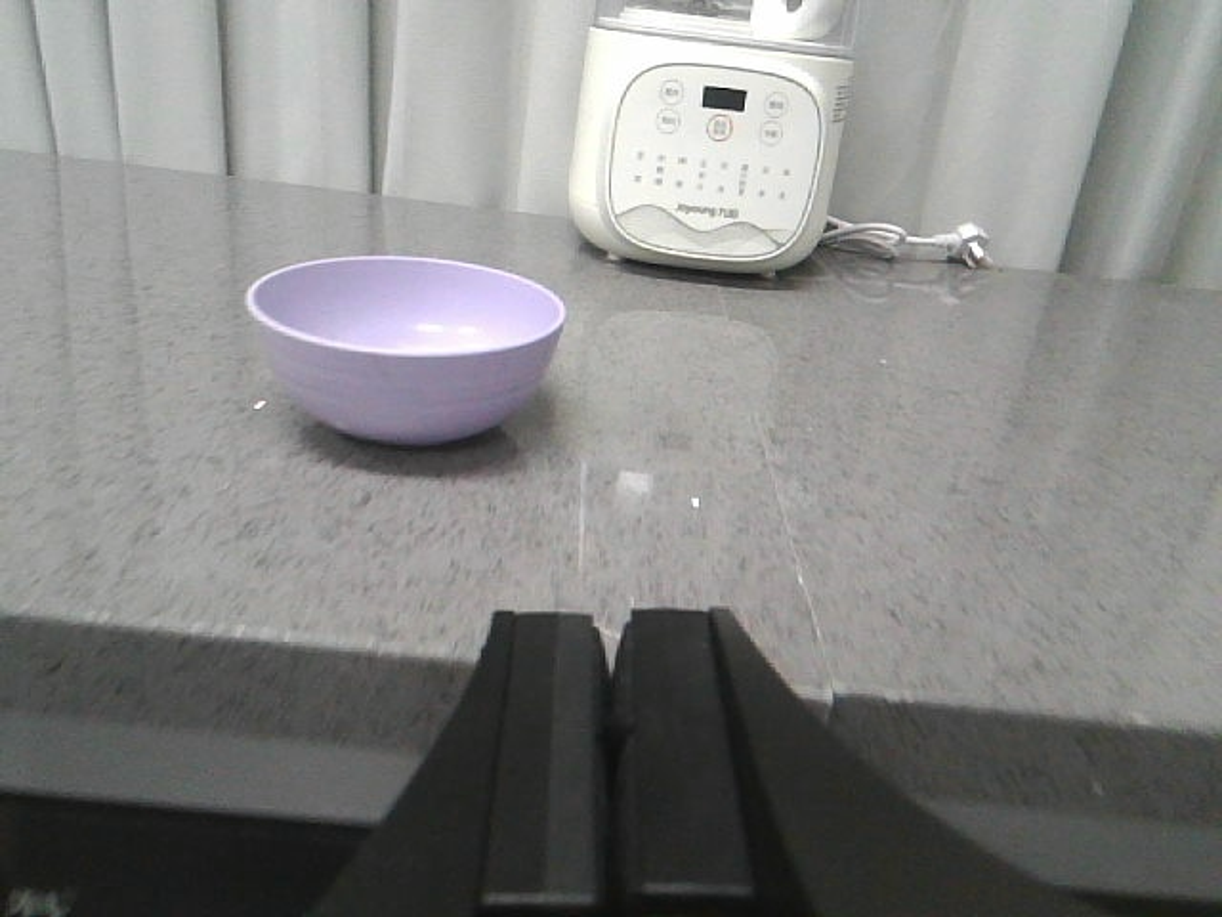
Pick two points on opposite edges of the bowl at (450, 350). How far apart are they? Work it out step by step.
Physical span: about 11.4 cm
Edge pixels: (266, 350), (552, 350)
Span in pixels = 552 - 266 = 286 px
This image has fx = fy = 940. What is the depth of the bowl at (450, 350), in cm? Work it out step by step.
Distance from the camera = focal length * physical span / span in pixels = 940 * 11.4 / 286 = 37.5 cm
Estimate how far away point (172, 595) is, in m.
0.303
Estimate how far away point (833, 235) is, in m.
0.869
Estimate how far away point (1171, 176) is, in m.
0.868
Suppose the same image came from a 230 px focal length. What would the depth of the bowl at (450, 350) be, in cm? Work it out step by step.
Distance from the camera = focal length * physical span / span in pixels = 230 * 11.4 / 286 = 9.2 cm
